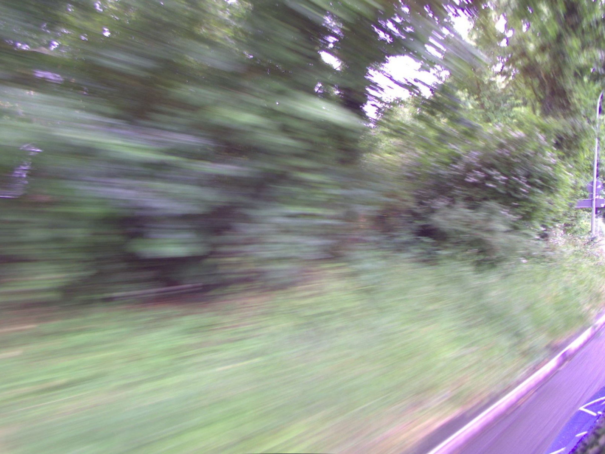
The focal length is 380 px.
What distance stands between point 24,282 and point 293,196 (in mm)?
2414

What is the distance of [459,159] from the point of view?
9.41 meters

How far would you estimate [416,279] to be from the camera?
19.8 ft

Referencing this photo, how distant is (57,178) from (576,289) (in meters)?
8.68

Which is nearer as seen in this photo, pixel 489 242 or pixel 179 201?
pixel 179 201

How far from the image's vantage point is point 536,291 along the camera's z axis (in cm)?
635

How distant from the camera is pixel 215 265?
4071mm

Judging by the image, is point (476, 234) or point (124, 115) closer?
point (124, 115)

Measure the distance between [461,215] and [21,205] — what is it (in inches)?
273

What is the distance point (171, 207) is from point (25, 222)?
4.82 feet

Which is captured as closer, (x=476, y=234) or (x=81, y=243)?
(x=81, y=243)

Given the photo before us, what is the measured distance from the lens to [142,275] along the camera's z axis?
4222 mm

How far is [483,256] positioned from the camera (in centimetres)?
729

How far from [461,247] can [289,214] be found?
458 centimetres

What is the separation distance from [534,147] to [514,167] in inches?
20.7

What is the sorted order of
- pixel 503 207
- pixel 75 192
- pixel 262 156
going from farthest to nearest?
pixel 503 207 → pixel 262 156 → pixel 75 192

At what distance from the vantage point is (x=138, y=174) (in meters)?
3.62

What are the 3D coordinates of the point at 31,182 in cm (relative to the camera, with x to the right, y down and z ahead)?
(-235, -37, 317)

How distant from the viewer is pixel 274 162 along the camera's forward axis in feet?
11.8

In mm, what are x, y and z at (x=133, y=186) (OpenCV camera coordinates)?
(-1496, -344, 3259)

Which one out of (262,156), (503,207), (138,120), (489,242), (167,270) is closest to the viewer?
(262,156)

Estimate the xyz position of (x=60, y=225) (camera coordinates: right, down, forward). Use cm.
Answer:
(-230, -2, 350)

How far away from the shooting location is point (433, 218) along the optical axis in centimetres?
784
